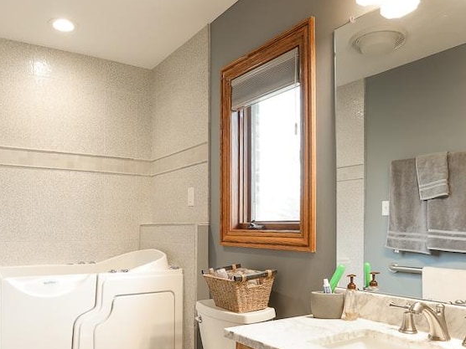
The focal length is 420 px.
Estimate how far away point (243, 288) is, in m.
1.896
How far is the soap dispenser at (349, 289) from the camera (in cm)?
156.5
